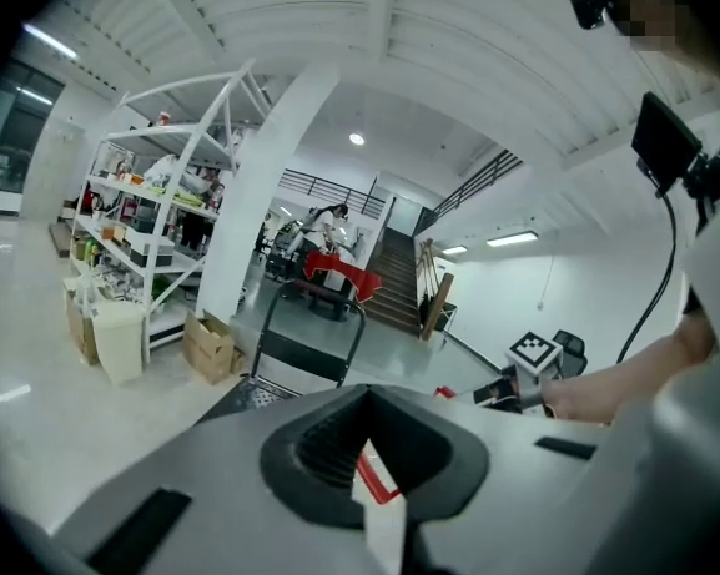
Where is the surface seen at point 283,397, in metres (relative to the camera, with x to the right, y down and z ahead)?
(-0.444, 0.629, 0.955)

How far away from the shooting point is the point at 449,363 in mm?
2351

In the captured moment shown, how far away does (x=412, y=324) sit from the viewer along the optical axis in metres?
3.455

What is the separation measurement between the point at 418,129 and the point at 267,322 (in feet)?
21.746

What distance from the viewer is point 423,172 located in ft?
20.056

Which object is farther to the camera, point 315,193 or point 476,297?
point 315,193

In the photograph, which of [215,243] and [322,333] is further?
[322,333]

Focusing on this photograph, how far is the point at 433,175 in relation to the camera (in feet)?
19.945

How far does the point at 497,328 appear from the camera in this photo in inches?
117.57

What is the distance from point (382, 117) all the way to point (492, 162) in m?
3.903

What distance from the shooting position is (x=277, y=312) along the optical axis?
2.019 m

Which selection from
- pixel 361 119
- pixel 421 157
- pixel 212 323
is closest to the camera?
pixel 212 323

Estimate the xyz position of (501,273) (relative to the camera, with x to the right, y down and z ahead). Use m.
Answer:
(2.943, -0.305, 3.359)

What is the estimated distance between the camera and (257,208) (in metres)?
1.274

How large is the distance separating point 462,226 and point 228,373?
4.327 metres

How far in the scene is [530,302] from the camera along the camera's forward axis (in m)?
2.400

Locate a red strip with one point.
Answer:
[376, 477]

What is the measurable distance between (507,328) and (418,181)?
583.5 cm
